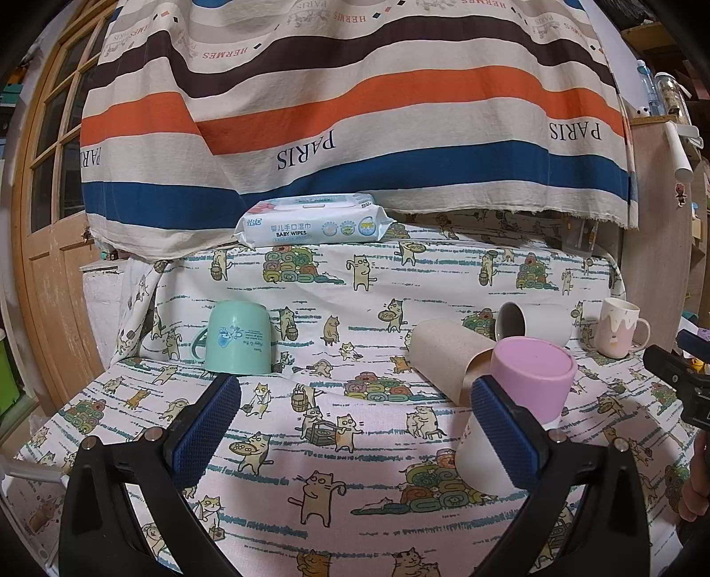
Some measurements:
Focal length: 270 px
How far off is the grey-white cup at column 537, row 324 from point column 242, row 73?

58.2 cm

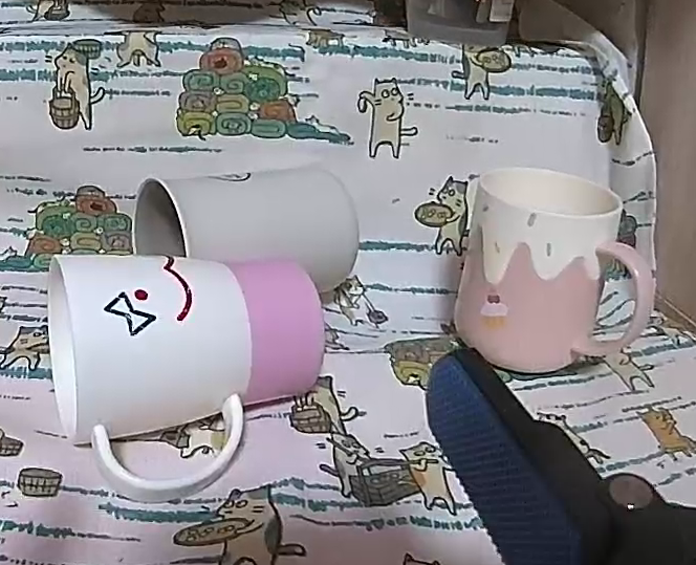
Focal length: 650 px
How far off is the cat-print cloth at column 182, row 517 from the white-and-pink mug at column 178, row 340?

6.8 cm

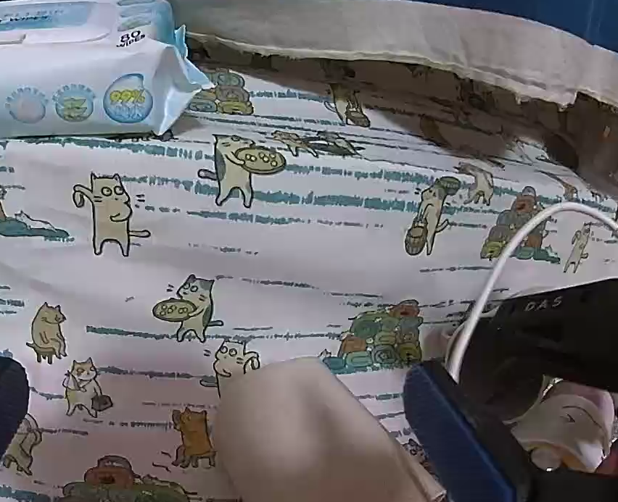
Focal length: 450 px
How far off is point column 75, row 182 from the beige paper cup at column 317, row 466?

17.8 cm

